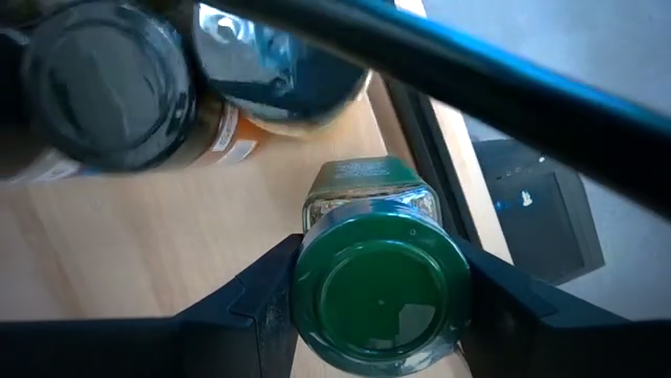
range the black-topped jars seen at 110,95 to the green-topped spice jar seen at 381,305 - 0.080 meters
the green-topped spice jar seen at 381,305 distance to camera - 0.074 meters
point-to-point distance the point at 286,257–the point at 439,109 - 0.169 meters
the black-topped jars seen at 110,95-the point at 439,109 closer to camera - the black-topped jars seen at 110,95
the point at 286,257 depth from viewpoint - 0.085 meters
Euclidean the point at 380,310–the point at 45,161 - 0.095 meters
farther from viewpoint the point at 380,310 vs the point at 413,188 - the point at 413,188
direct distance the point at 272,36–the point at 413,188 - 0.054 meters
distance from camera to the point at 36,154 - 0.087 meters
